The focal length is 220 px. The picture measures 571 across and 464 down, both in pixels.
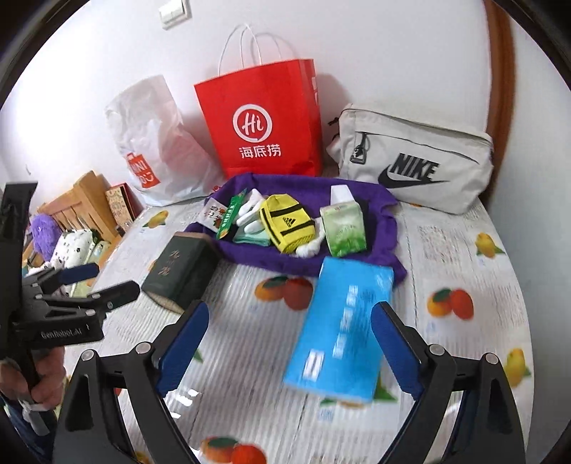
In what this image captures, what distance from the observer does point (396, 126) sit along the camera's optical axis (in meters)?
0.333

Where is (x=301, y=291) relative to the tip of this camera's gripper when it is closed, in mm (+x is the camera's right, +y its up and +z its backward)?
(15, -31, -175)

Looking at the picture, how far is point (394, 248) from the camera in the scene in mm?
300

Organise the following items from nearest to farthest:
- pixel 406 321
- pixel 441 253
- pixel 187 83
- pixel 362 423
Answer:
pixel 362 423, pixel 406 321, pixel 441 253, pixel 187 83

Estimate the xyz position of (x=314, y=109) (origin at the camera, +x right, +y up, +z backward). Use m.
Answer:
(0.051, 0.275, -0.392)

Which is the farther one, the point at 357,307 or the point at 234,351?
the point at 234,351

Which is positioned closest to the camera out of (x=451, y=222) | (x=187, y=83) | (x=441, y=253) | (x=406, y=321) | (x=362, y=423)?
(x=362, y=423)

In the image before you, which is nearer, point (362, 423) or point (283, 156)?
point (362, 423)

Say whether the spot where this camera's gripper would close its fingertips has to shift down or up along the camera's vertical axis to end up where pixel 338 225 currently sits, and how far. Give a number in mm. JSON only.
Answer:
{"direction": "up", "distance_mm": 61}

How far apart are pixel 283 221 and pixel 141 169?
1.197 feet

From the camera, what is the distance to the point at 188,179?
1.512ft

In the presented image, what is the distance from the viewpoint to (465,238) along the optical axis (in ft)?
1.029

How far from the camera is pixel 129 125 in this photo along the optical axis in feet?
1.072

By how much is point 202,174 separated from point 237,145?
116 millimetres

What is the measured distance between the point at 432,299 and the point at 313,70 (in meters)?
0.479

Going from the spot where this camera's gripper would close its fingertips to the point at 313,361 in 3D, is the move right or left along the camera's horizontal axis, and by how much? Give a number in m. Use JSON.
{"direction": "right", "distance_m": 0.021}

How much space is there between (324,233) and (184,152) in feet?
1.181

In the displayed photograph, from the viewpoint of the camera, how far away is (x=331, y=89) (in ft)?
1.360

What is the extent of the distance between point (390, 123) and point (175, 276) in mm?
444

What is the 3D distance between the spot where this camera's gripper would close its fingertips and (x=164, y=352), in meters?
0.080

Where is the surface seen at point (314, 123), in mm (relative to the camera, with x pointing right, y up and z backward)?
(51, 245, -403)

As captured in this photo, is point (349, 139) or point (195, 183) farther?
point (195, 183)

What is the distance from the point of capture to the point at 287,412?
193 mm

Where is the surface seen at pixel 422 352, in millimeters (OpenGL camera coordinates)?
(52, -43, -67)

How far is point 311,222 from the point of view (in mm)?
357

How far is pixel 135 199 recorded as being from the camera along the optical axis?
0.764m

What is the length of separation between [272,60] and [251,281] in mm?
483
